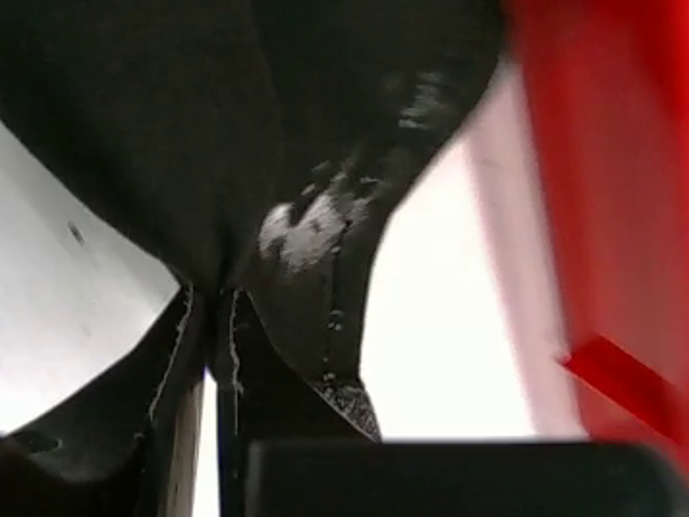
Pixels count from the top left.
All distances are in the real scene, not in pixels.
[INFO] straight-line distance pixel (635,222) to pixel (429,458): 7.4in
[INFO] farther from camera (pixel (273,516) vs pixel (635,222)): pixel (635,222)
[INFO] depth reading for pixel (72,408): 3.3in
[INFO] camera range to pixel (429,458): 1.4in
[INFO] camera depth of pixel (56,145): 6.3in
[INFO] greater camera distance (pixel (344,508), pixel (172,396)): pixel (172,396)
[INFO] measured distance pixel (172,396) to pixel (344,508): 2.4in
